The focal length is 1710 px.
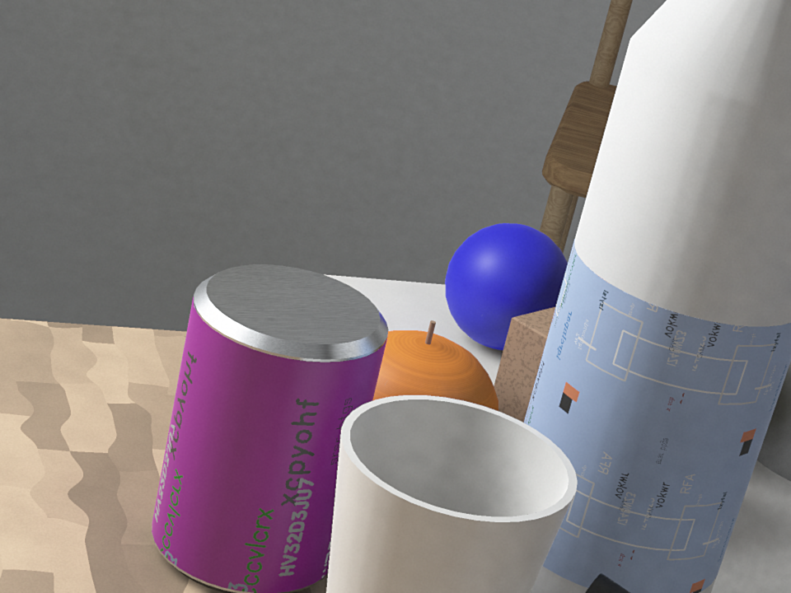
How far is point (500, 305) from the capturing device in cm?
86.7

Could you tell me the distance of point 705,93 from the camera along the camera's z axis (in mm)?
561

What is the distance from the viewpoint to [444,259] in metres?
2.88

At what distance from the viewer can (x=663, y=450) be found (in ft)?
2.00

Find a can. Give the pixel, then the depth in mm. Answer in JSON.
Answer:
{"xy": [263, 426], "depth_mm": 619}

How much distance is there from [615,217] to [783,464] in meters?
0.29

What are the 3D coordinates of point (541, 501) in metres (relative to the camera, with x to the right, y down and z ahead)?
(0.051, 0.071, 0.593)

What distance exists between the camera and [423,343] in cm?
72.4

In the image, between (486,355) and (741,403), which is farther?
(486,355)

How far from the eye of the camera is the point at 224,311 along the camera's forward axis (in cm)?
61.9

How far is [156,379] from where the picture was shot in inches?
31.36

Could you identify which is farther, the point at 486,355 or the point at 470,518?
the point at 486,355

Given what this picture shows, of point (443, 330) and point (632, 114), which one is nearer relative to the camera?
point (632, 114)

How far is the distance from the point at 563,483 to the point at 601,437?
1.63 inches

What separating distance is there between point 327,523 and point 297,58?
3170 mm

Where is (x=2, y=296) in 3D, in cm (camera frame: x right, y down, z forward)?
(-55.3, -0.1, 240.6)

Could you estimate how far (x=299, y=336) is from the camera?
0.61 m

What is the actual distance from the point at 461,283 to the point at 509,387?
127 mm
